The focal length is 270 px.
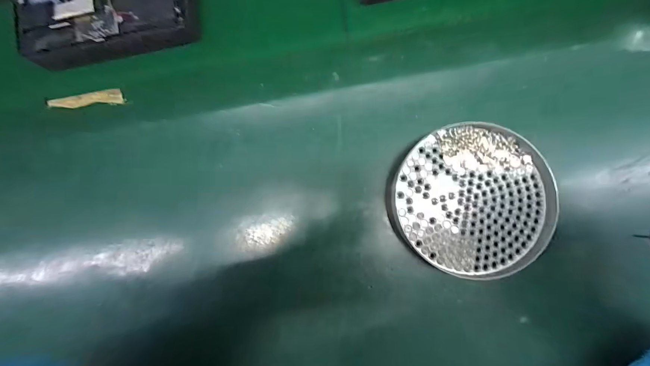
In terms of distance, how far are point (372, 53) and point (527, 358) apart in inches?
11.86

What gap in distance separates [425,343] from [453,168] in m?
0.19

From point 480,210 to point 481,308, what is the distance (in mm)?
126

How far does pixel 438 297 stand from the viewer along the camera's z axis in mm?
290

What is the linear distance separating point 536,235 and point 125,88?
358 millimetres

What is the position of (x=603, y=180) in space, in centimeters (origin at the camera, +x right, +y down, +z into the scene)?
(22.9, -0.2, 22.6)

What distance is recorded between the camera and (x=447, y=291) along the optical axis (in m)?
0.29

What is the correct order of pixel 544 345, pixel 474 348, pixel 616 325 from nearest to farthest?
pixel 616 325
pixel 544 345
pixel 474 348

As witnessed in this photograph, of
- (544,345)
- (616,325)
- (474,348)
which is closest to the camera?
(616,325)

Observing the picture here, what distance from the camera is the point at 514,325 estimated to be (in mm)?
255

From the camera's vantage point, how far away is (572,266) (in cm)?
23.1

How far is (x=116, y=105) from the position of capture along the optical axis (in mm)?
247

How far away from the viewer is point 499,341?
25.9 cm

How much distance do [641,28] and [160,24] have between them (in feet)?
1.31

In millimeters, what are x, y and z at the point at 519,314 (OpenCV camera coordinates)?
(180, 122, 254)

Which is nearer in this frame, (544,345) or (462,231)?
(462,231)

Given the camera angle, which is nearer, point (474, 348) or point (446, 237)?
point (446, 237)

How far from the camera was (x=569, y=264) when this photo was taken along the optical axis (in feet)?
0.76

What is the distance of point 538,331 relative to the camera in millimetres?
244

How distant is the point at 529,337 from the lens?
24.7cm

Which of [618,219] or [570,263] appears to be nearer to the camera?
[618,219]

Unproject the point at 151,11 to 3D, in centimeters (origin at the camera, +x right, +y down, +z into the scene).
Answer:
(-14.7, -14.6, 23.2)

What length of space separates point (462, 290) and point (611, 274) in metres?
0.11
